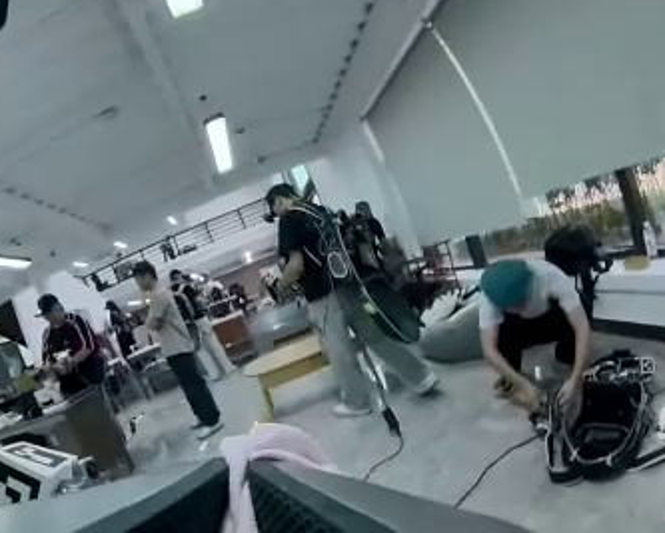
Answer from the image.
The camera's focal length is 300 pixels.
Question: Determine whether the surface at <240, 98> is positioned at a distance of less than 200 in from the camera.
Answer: Yes.

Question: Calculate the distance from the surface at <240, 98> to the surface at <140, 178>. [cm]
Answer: Around 172.5 cm.

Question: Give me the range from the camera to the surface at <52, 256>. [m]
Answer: Around 3.500 m.

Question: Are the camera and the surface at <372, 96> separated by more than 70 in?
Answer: Yes.

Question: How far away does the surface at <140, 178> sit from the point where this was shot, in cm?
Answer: Around 344.9 cm.

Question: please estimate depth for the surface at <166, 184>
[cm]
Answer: Around 394.9 cm.

